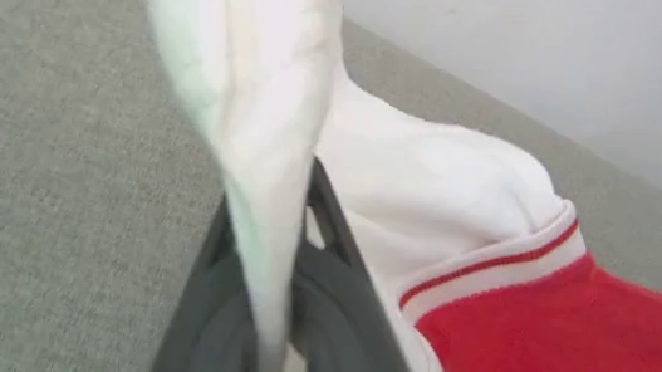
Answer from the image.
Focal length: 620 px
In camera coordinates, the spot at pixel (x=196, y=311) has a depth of 7.5 centimetres.
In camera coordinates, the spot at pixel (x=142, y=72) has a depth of 27.5 centimetres.
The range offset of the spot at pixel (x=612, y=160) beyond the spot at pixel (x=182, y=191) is 47.9 centimetres.
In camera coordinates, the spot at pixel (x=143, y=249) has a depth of 22.7 centimetres.
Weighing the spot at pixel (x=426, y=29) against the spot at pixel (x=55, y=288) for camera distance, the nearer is the spot at pixel (x=55, y=288).
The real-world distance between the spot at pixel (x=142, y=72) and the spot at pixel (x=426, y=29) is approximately 38.4 centimetres.
